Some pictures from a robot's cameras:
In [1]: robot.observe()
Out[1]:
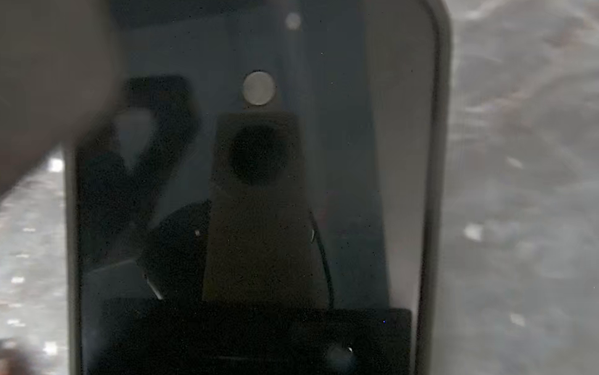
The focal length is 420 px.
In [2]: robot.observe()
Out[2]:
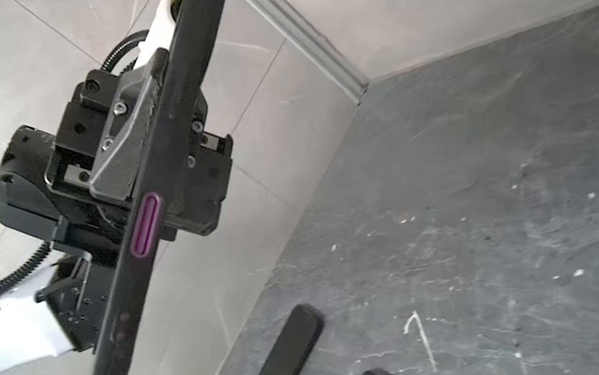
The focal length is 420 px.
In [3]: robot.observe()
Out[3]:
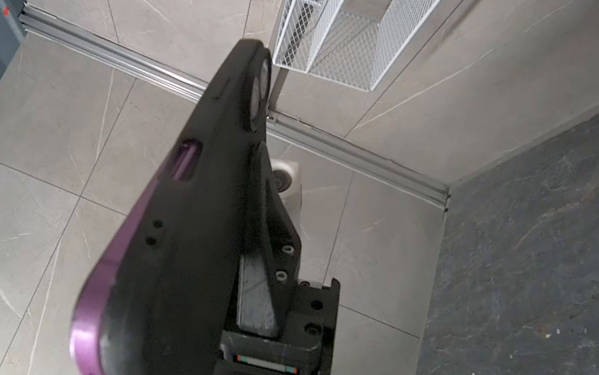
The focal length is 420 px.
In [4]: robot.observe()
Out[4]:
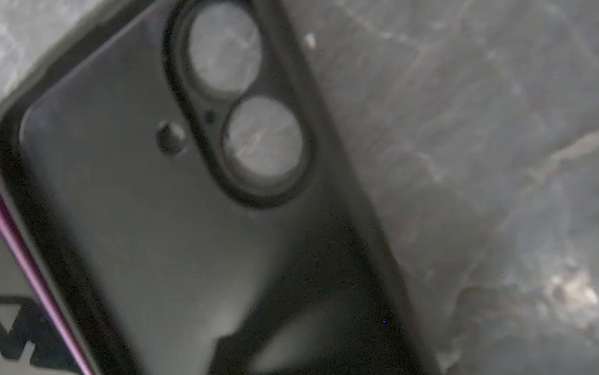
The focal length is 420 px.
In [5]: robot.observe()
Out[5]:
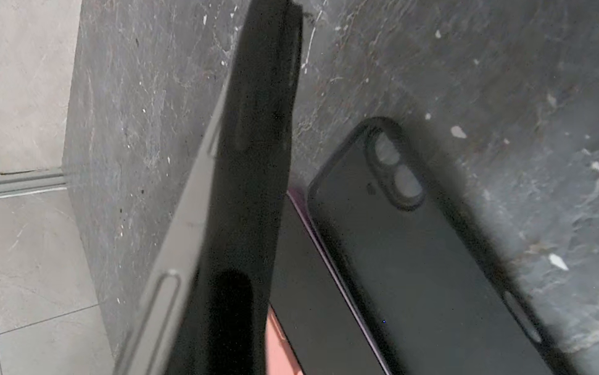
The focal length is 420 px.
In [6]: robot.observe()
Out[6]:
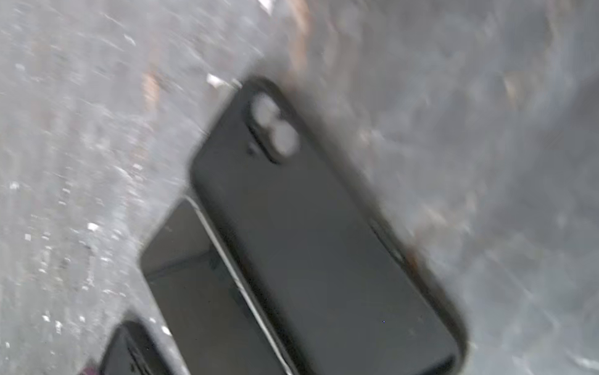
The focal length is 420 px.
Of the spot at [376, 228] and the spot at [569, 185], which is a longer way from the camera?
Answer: The spot at [376, 228].
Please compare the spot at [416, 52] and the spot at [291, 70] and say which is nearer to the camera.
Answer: The spot at [416, 52].
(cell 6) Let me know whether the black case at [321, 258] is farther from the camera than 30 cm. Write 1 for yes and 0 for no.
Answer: 0
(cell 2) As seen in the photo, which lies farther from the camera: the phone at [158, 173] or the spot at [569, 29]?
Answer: The spot at [569, 29].
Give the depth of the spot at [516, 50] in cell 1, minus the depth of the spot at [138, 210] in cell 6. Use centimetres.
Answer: -17.4 cm.
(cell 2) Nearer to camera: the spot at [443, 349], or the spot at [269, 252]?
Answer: The spot at [443, 349].
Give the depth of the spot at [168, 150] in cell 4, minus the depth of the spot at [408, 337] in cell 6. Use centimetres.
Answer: -8.8 cm.
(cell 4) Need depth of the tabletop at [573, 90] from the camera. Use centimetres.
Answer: 7.1 cm.
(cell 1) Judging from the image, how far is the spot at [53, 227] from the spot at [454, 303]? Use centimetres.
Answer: 10.4 cm.
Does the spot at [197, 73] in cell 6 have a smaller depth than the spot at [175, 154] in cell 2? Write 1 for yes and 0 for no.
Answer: 0
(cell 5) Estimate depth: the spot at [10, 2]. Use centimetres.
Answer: 52.1 cm.
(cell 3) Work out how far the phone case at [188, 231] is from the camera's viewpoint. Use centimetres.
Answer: 10.5 cm.
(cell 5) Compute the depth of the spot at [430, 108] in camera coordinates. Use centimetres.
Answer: 18.8 cm.
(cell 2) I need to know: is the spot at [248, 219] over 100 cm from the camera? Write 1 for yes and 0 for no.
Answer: 0
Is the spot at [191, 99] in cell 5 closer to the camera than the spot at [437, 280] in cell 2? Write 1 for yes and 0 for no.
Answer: 1
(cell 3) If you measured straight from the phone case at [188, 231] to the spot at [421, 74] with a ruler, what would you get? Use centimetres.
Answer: 62.6 cm.
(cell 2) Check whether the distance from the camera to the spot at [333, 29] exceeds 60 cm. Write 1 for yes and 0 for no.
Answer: 1
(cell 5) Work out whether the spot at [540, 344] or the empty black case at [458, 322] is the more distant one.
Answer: The empty black case at [458, 322].
